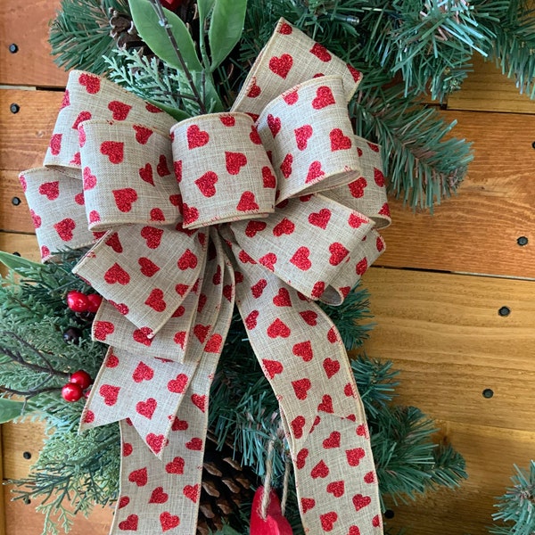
From this photo, how wide is the bow loop @ (310, 137)?
about 2.5 inches

At what distance from the camera does the bow loop @ (310, 137) appear?
about 19.3 inches

